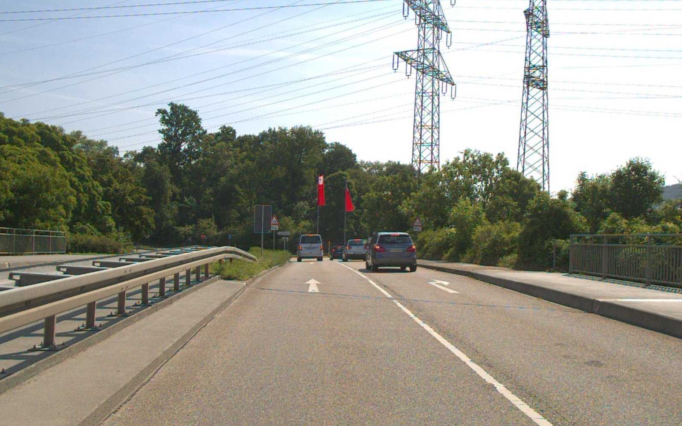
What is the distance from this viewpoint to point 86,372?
642 cm

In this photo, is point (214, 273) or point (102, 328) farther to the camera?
point (214, 273)

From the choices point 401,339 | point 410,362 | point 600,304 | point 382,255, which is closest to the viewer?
point 410,362

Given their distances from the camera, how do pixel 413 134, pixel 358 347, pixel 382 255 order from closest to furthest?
pixel 358 347 < pixel 382 255 < pixel 413 134

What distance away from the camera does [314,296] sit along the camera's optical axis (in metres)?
15.9

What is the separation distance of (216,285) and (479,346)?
9220 millimetres

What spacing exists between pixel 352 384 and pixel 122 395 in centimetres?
226

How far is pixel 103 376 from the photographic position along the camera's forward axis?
20.3ft

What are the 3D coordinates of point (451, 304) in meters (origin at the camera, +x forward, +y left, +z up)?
(14.16, -2.29, -1.82)

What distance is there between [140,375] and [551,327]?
6.94 meters

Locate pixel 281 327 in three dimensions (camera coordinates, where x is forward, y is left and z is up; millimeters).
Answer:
(10634, 932, -1712)

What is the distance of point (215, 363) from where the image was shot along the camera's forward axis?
7.69 meters

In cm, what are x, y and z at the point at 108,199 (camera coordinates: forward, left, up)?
(6851, 2353, 133)

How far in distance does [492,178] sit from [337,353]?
49233 millimetres

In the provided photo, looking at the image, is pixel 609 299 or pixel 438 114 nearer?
pixel 609 299

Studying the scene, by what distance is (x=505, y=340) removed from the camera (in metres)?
9.72

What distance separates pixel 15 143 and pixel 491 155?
123 ft

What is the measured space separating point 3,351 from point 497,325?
742 cm

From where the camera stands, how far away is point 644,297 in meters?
13.4

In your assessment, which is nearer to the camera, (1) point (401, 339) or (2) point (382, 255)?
(1) point (401, 339)

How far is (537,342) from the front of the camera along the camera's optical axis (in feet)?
31.6

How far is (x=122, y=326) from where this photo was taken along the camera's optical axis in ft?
28.7

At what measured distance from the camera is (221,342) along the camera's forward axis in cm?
906
